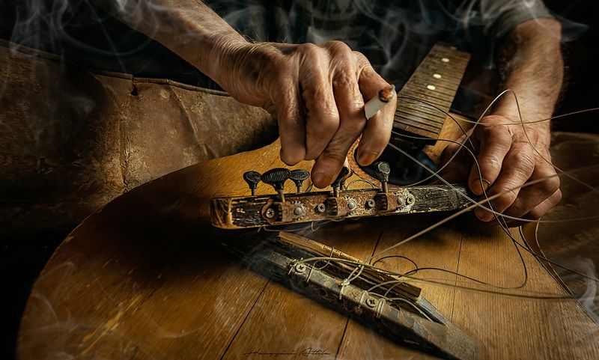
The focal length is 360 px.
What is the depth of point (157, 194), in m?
0.29
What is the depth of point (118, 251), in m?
0.24
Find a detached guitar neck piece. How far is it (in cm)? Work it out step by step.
Position in the image: (334, 205)
Edges: (210, 214), (466, 196)
Size in pixels = sqrt((466 - 210)**2 + (214 - 196)**2) = 257 px
Physical size ~ 18.0 cm
Depth = focal length * physical size / size in pixels = 360 * 18.0 / 257 = 25.2 cm
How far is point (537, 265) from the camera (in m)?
0.28
